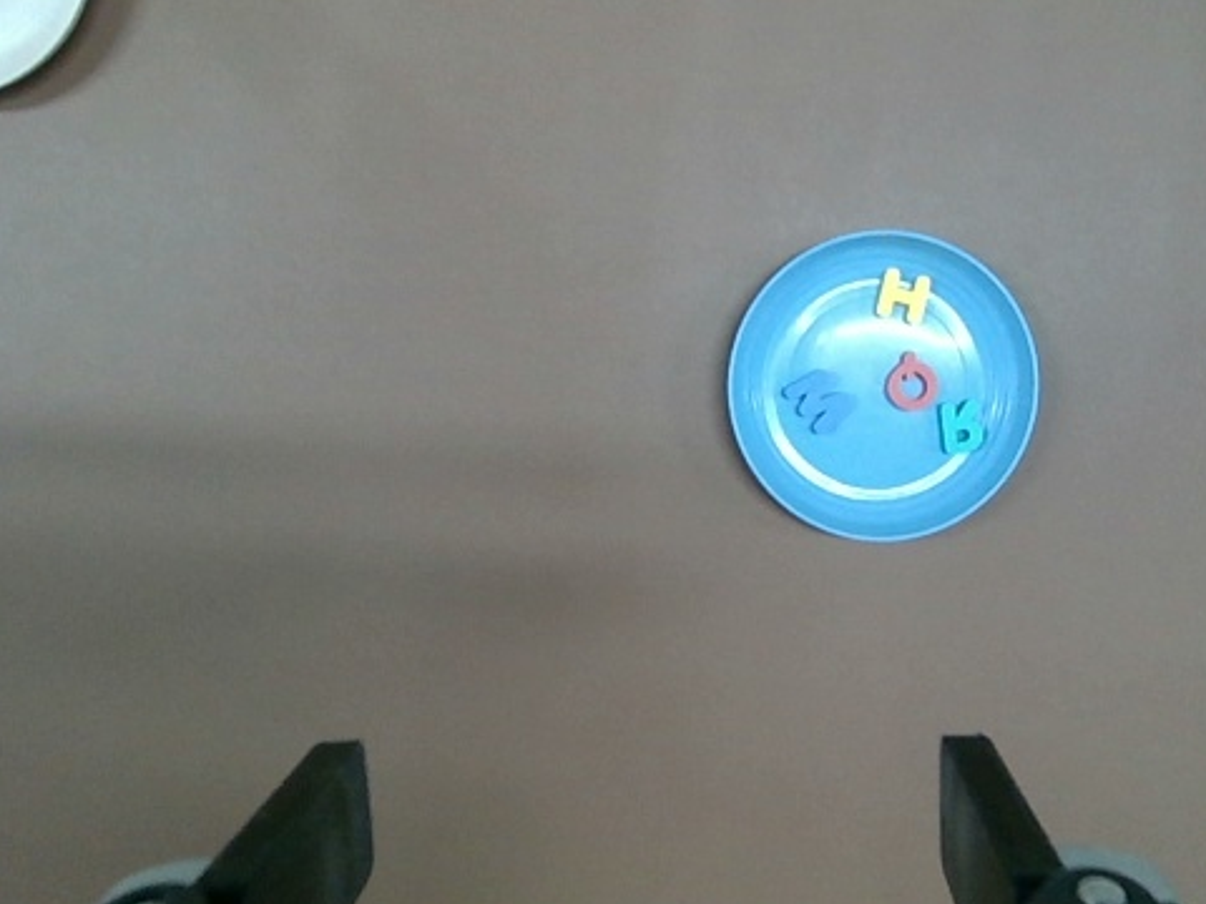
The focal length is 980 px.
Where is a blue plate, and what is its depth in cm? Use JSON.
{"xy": [885, 367], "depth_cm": 63.5}
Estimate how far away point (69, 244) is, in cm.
63.6
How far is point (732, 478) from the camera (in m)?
0.645
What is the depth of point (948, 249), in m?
0.614
